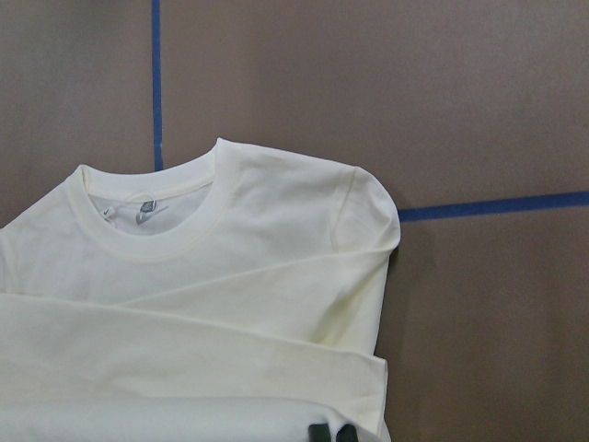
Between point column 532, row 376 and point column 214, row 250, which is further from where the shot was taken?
The farther one is point column 214, row 250.
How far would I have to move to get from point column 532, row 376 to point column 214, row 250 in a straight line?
Around 26.7 centimetres, point to point.
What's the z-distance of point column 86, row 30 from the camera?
Maybe 47.2 centimetres.
